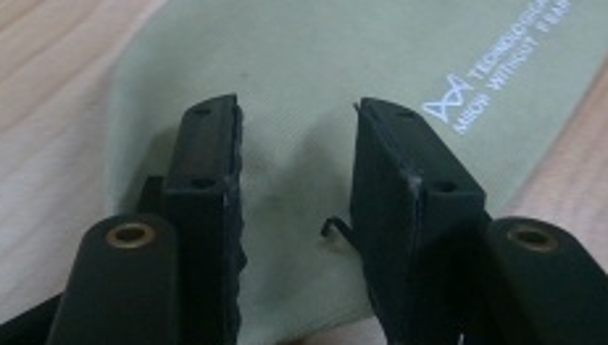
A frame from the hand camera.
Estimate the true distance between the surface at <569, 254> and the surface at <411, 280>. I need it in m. 0.019 m.
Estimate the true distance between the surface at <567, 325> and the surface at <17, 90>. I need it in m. 0.104 m.
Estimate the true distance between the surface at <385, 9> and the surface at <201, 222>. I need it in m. 0.081 m.
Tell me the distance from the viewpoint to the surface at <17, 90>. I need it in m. 0.111 m.
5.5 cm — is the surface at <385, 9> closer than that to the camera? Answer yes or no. No.
